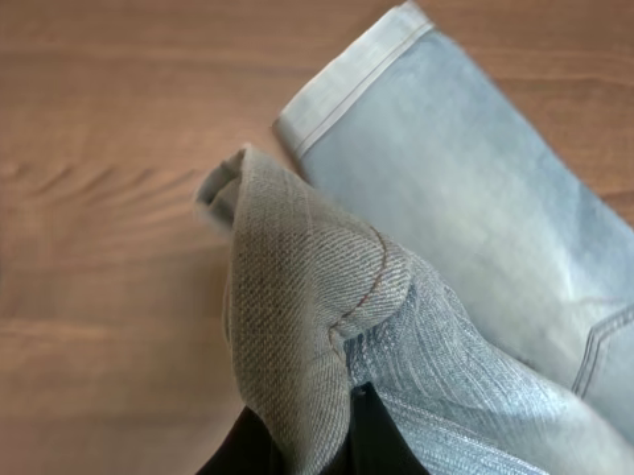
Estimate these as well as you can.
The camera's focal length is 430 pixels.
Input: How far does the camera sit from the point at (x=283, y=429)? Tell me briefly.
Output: About 2.8 in.
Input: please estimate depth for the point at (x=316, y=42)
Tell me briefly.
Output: 14.2 in.
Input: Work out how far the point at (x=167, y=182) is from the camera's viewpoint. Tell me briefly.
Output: About 13.4 in.
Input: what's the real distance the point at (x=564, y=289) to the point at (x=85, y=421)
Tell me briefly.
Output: roughly 16.1 in
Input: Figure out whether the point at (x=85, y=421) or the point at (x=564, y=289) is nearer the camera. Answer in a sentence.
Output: It's the point at (x=85, y=421).
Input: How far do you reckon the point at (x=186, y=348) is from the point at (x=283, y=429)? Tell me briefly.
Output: 11.3 in
